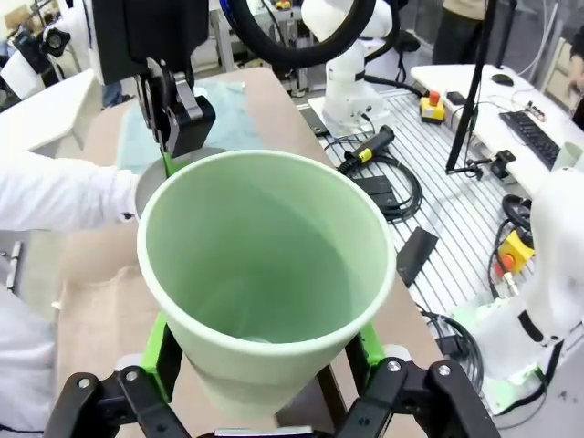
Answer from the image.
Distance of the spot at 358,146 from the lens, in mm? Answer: Approx. 937 mm
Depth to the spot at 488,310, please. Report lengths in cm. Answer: Approx. 53 cm
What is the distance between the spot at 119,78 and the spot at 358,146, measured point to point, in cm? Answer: Approx. 83 cm
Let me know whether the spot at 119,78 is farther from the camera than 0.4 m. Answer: No
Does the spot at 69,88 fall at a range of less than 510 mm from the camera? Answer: No
